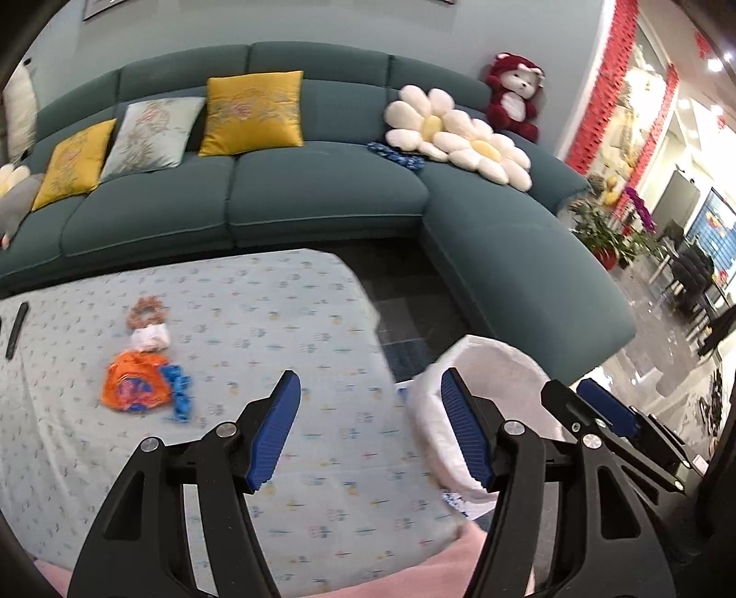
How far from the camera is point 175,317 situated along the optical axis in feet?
1.252

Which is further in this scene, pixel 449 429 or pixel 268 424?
pixel 449 429

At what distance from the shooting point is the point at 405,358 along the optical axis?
3.085ft

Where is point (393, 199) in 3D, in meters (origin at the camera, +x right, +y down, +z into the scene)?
(0.083, -0.340, 0.931)

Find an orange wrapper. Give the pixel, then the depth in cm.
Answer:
[134,382], 28.5 cm

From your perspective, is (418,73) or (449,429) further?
(418,73)

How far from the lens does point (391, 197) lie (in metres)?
0.928

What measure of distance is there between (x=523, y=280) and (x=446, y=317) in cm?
45.0

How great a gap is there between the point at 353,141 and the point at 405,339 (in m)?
0.922

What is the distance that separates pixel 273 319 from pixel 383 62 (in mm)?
1437

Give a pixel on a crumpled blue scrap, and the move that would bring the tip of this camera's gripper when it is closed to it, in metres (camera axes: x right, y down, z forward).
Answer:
(180, 391), offset (-0.244, 0.085, 0.163)

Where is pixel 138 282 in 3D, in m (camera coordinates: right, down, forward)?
(-0.438, -0.032, 0.407)

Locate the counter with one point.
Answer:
(285,295)

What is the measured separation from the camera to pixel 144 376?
0.975 ft

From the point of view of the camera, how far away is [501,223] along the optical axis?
2.793ft

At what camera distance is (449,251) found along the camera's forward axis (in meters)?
0.857

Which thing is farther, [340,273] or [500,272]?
[500,272]

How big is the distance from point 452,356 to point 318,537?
297 mm

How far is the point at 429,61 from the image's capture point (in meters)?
1.205

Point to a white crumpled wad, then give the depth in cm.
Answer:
[150, 336], 31.4 cm

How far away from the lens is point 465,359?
43.4 cm
